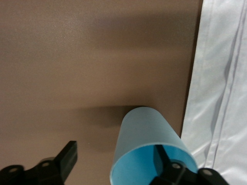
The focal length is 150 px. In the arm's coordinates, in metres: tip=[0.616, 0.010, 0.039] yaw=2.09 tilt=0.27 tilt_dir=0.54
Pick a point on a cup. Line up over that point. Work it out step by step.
Cup: at (145, 133)
Going straight down, the gripper lands at: (115, 150)
Gap right in the picture ≈ 0.028 m
Gap up in the picture ≈ 0.039 m
Picture right, in the arm's axes = (cos(yaw), sin(yaw)) = (cos(2.09), sin(2.09)) = (-0.496, 0.868)
Picture up, in the arm's axes = (-sin(yaw), cos(yaw)) = (-0.868, -0.496)
Move = gap right × picture right + gap up × picture up = 0.028 × (-0.496, 0.868) + 0.039 × (-0.868, -0.496) = (-0.048, 0.005) m
Target = tip + move = (0.616, 0.010) + (-0.048, 0.005) = (0.568, 0.015) m
Length of the move = √((-0.048)² + 0.005²) = 0.048 m
Already lined up (within 0.02 m)? 0.048 ≥ 0.02, so no
